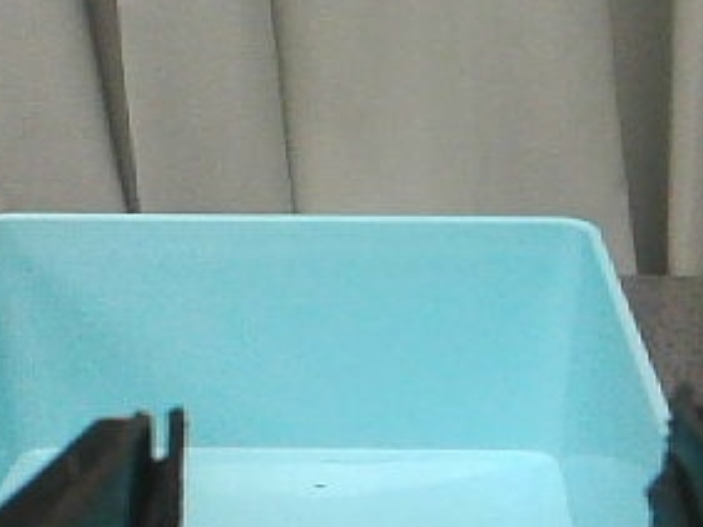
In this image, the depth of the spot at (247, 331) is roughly 48.4 cm.
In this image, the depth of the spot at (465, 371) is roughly 48.6 cm.
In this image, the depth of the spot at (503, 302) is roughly 47.4 cm.
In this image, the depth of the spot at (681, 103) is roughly 63.8 cm.
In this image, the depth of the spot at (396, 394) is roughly 49.2 cm.
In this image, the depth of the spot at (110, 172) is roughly 66.8 cm.
